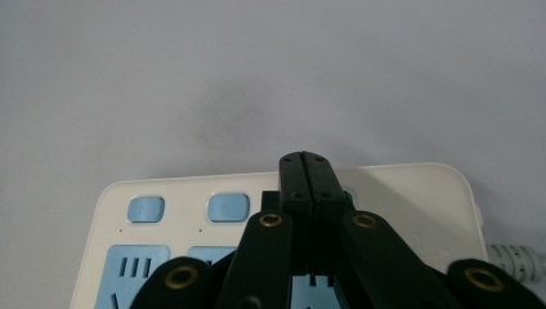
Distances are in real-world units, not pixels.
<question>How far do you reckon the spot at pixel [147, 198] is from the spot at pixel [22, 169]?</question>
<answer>15.4 cm</answer>
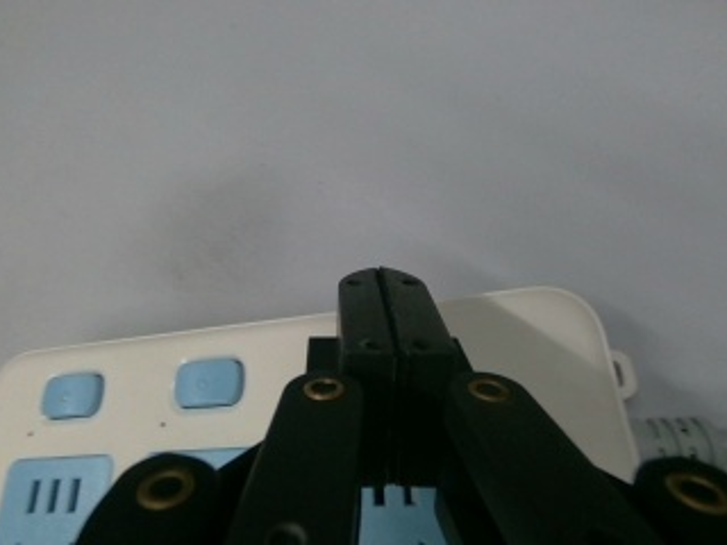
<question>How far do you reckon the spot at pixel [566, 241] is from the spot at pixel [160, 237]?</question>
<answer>13.9 cm</answer>
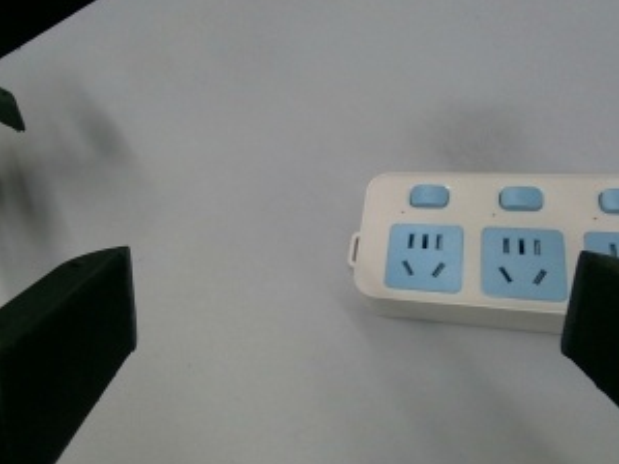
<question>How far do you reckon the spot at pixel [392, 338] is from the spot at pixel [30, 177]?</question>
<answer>31.5 cm</answer>
